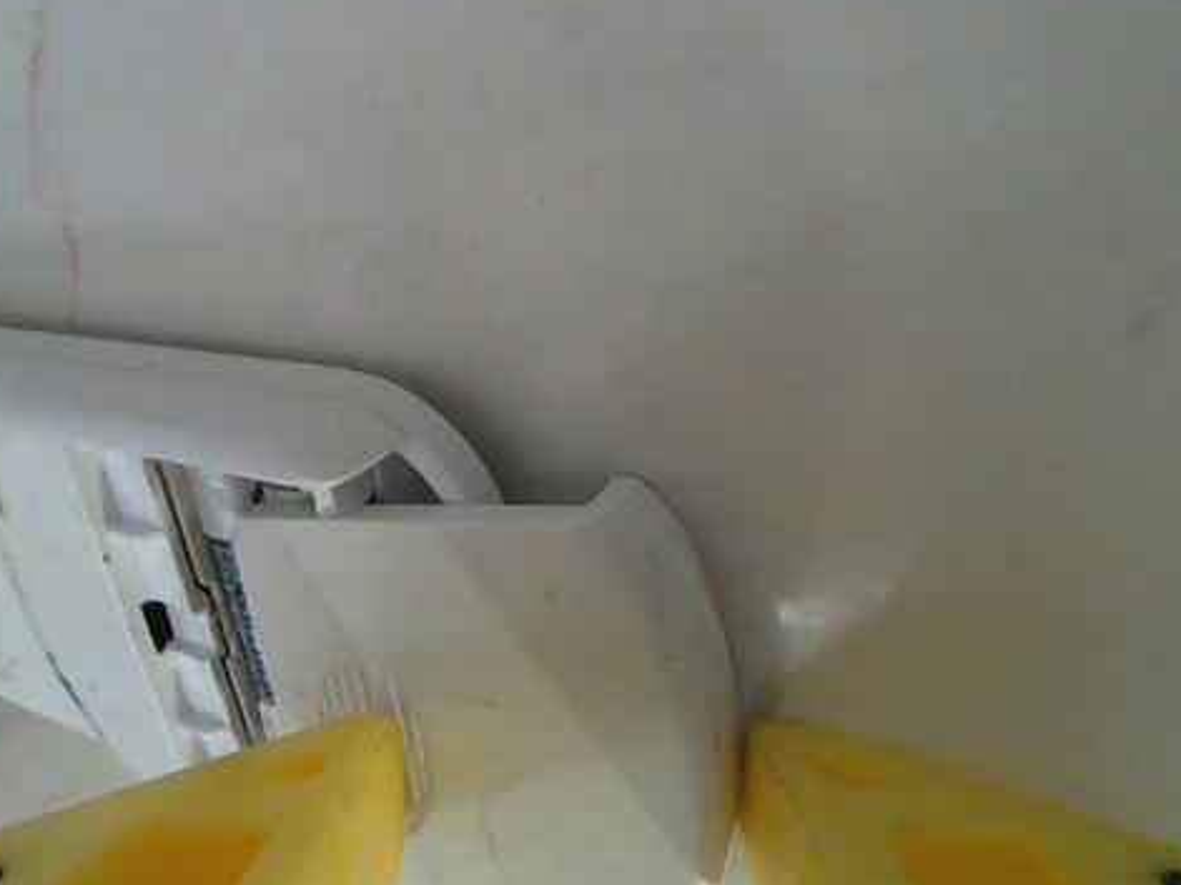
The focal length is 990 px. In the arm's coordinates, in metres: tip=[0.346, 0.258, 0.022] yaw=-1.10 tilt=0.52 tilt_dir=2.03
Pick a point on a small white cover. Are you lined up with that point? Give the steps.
Small white cover: pixel (515, 738)
Going straight down, the gripper lands at: (573, 763)
Error right in the picture ≈ -0.003 m
Error up in the picture ≈ 0.007 m
Picture right, in the arm's axes = (cos(yaw), sin(yaw)) = (cos(-1.10), sin(-1.10)) = (0.454, -0.891)
Picture up, in the arm's axes = (-sin(yaw), cos(yaw)) = (0.891, 0.454)
Move = error right * picture right + error up * picture up = -0.003 * (0.454, -0.891) + 0.007 * (0.891, 0.454) = (0.005, 0.006) m
Target = tip + move = (0.346, 0.258) + (0.005, 0.006) = (0.351, 0.264) m
Length of the move = sqrt(0.005^2 + 0.006^2) = 0.008 m
Lined up (within 0.02 m)? 0.008 < 0.02, so yes
